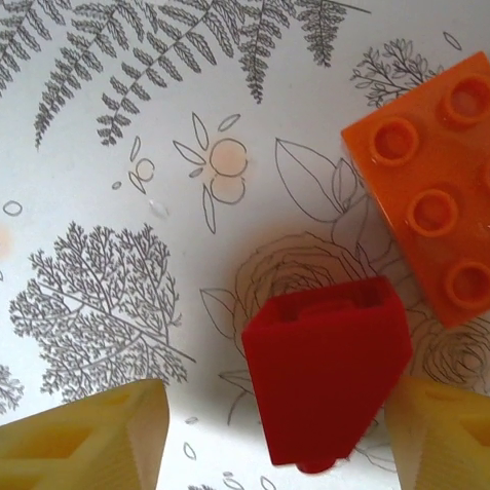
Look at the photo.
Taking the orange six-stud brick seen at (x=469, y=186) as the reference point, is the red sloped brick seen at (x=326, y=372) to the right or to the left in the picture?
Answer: left
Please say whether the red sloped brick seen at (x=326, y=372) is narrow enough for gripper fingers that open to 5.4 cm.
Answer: yes
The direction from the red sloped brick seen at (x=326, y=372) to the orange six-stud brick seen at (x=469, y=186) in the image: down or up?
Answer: up
